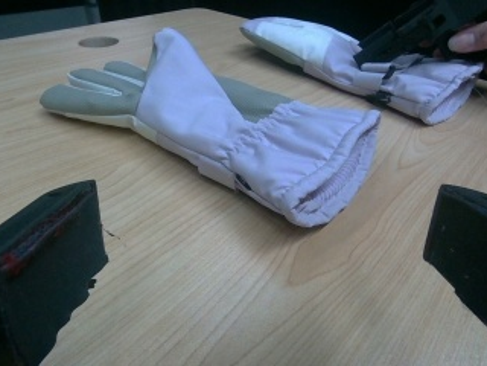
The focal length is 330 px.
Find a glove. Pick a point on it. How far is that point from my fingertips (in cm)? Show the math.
Where the fingertips would meet: pixel (261, 205), depth ≈ 11.4 cm
Glove: pixel (422, 86), depth ≈ 27.4 cm
Ahead = object depth − fingertip depth = 27.4 − 11.4 = 16.0 cm
Right of the fingertips ≈ 14.9 cm
Down from the fingertips ≈ -8.9 cm
Distance = √(ahead² + right² + down²) = √(16.0² + 14.9² + (-8.9)²) = 23.6 cm
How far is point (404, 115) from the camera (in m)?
0.29
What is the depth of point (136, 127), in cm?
22.7
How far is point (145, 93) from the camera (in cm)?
22.3
